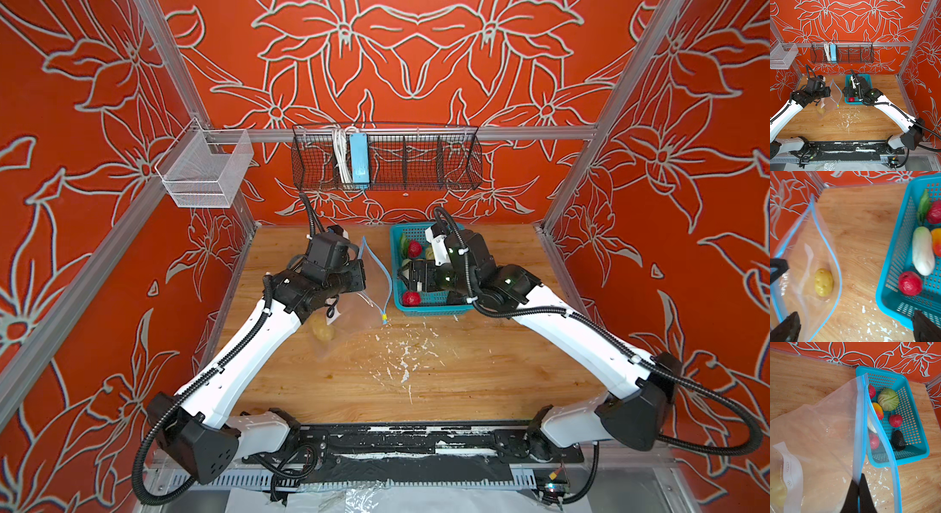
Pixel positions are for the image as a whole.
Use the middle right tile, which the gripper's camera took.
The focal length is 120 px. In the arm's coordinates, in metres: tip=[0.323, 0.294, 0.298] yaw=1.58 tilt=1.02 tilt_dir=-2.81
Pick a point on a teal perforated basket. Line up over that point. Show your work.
Teal perforated basket: pixel (880, 294)
Going straight down, the gripper lands at: (894, 314)
Error right in the image ≈ -0.026 m
Error up in the image ≈ 0.039 m
Image right, in the arm's axes = (cos(yaw), sin(yaw)) = (cos(1.58), sin(1.58)) = (-0.009, 1.000)
Image up, in the arm's axes = (-sin(yaw), cos(yaw)) = (-1.000, -0.009)
Move = error right × image right + error up × image up = -0.026 × (-0.009, 1.000) + 0.039 × (-1.000, -0.009) = (-0.039, -0.026) m
New position = tip + move = (0.323, 0.294) + (-0.039, -0.026) = (0.284, 0.268) m
Length of the move = √((-0.039)² + (-0.026)²) = 0.047 m
Lined up to begin with (within 0.02 m)? 0.047 ≥ 0.02, so no
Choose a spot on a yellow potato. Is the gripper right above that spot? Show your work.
Yellow potato: pixel (823, 282)
Going straight down, the gripper lands at: (894, 314)
Error right in the image ≈ -0.246 m
Error up in the image ≈ 0.100 m
Image right, in the arm's axes = (cos(yaw), sin(yaw)) = (cos(1.58), sin(1.58)) = (-0.009, 1.000)
Image up, in the arm's axes = (-sin(yaw), cos(yaw)) = (-1.000, -0.009)
Move = error right × image right + error up × image up = -0.246 × (-0.009, 1.000) + 0.100 × (-1.000, -0.009) = (-0.098, -0.247) m
New position = tip + move = (0.323, 0.294) + (-0.098, -0.247) = (0.225, 0.047) m
Length of the move = √((-0.098)² + (-0.247)²) = 0.266 m
Lined up (within 0.02 m)? 0.266 ≥ 0.02, so no
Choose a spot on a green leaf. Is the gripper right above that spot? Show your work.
Green leaf: pixel (923, 206)
Going straight down, the gripper lands at: (894, 314)
Error right in the image ≈ 0.114 m
Error up in the image ≈ 0.257 m
Image right, in the arm's axes = (cos(yaw), sin(yaw)) = (cos(1.58), sin(1.58)) = (-0.009, 1.000)
Image up, in the arm's axes = (-sin(yaw), cos(yaw)) = (-1.000, -0.009)
Move = error right × image right + error up × image up = 0.114 × (-0.009, 1.000) + 0.257 × (-1.000, -0.009) = (-0.258, 0.112) m
New position = tip + move = (0.323, 0.294) + (-0.258, 0.112) = (0.065, 0.406) m
Length of the move = √((-0.258)² + 0.112²) = 0.281 m
Lined up (within 0.02 m)? 0.281 ≥ 0.02, so no
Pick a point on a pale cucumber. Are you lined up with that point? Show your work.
Pale cucumber: pixel (923, 251)
Going straight down, the gripper lands at: (894, 314)
Error right in the image ≈ 0.086 m
Error up in the image ≈ 0.139 m
Image right, in the arm's axes = (cos(yaw), sin(yaw)) = (cos(1.58), sin(1.58)) = (-0.009, 1.000)
Image up, in the arm's axes = (-sin(yaw), cos(yaw)) = (-1.000, -0.009)
Move = error right × image right + error up × image up = 0.086 × (-0.009, 1.000) + 0.139 × (-1.000, -0.009) = (-0.140, 0.085) m
New position = tip + move = (0.323, 0.294) + (-0.140, 0.085) = (0.183, 0.379) m
Length of the move = √((-0.140)² + 0.085²) = 0.164 m
Lined up (within 0.02 m)? 0.164 ≥ 0.02, so no
